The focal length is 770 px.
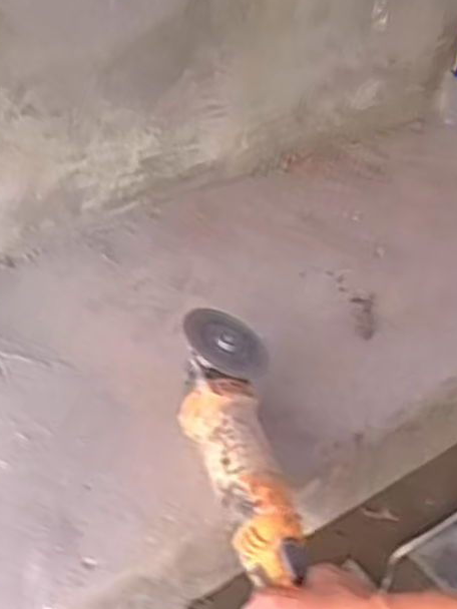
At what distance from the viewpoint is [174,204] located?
46.14 inches

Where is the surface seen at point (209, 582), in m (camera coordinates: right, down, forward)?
(-0.021, 0.293, 0.878)

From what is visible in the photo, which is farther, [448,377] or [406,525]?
[406,525]

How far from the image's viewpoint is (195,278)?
3.521 ft

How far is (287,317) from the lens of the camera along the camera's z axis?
1025 millimetres

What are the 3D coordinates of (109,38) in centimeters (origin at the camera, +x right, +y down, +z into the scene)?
(-15.4, -34.2, 95.6)

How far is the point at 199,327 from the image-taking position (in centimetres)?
85.4

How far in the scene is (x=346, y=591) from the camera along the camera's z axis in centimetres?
64.3

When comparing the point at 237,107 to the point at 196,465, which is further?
the point at 237,107

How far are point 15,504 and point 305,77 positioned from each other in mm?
773

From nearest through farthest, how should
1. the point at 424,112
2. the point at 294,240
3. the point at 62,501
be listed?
the point at 62,501 < the point at 294,240 < the point at 424,112

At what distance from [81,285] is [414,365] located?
448 mm

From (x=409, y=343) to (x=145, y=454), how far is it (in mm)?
363

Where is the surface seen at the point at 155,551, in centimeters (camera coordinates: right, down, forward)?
(-7.1, 23.5, 78.7)

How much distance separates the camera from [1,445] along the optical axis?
2.830 feet

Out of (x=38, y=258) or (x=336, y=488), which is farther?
(x=38, y=258)

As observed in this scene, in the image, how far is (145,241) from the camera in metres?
1.119

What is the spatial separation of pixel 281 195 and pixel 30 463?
0.577 metres

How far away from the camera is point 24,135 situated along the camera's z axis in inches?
38.31

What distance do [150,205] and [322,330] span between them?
13.23 inches

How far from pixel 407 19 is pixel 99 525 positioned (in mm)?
931

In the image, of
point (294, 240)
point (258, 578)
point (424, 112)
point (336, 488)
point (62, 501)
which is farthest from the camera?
point (424, 112)

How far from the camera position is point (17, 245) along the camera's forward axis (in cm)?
108.0
